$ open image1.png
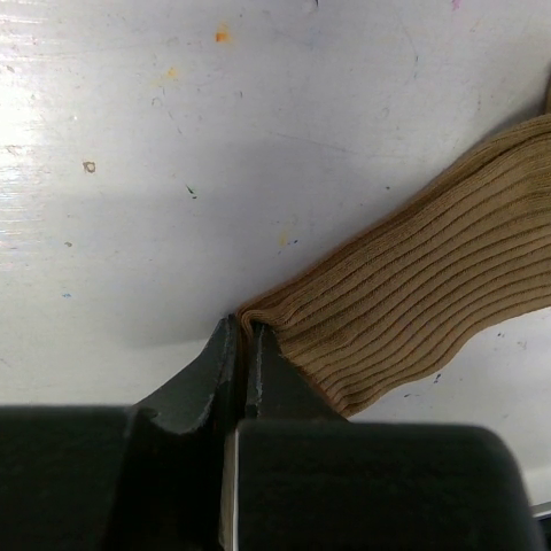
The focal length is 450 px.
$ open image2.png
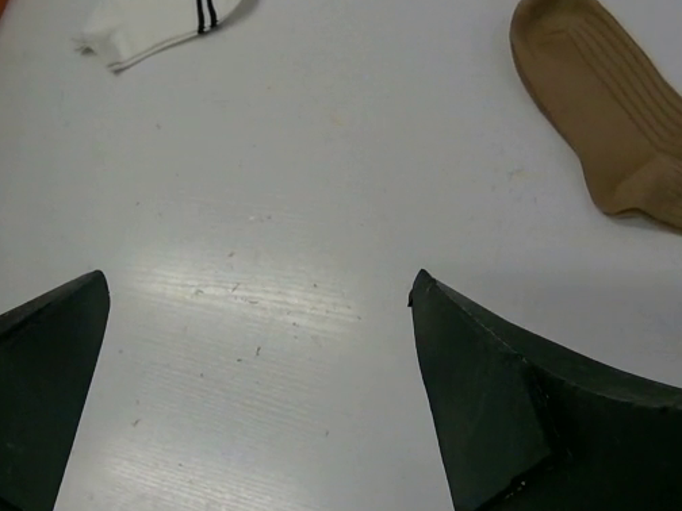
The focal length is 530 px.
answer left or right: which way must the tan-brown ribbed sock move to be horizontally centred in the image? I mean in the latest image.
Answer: left
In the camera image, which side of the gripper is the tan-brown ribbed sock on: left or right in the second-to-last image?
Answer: right
